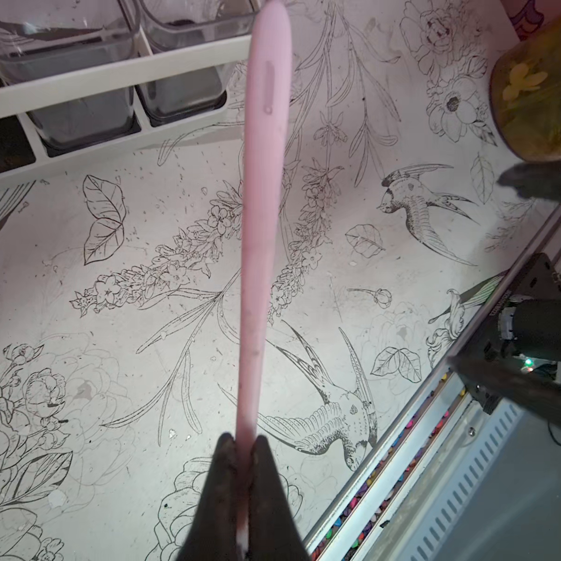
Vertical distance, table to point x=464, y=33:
0 mm
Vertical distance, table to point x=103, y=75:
101 mm
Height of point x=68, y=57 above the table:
102 mm
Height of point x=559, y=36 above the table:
77 mm
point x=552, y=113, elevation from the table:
53 mm
